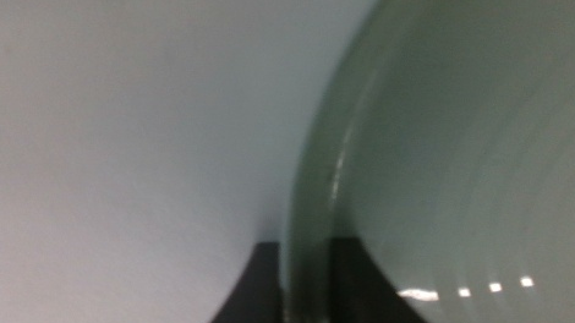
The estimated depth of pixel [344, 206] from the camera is 11.2 centimeters.
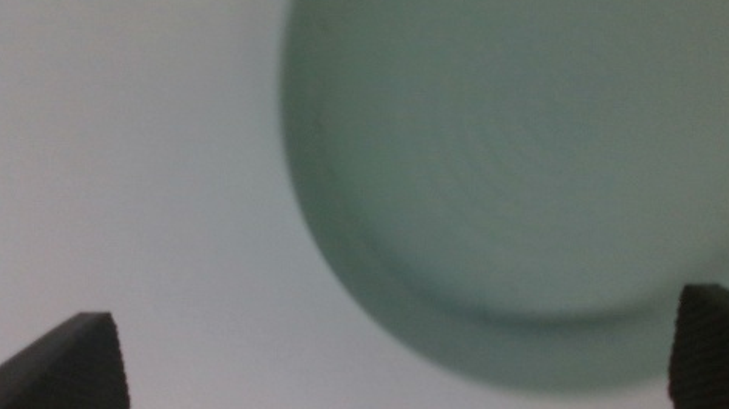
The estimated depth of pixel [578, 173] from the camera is 22.1 centimeters.
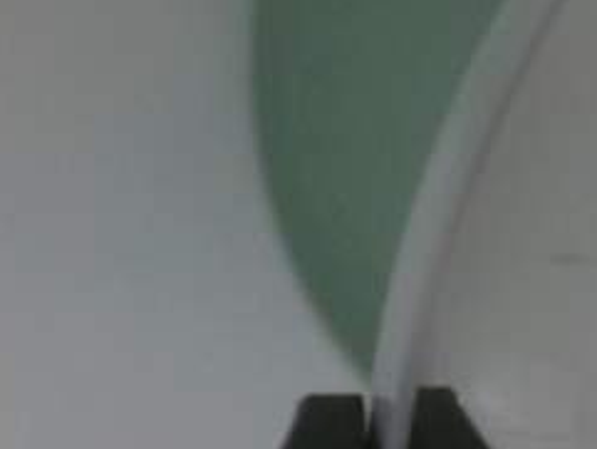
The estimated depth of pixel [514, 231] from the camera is 12.7 centimeters.
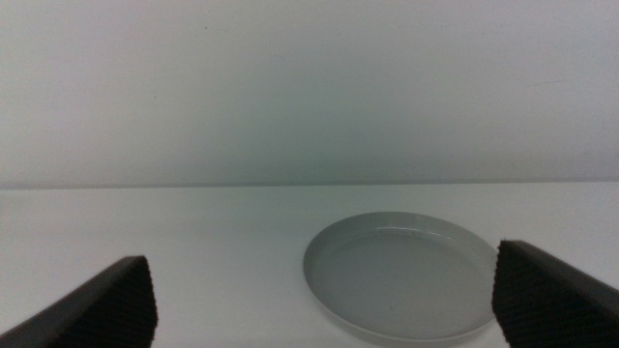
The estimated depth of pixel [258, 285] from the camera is 42.3 centimeters.
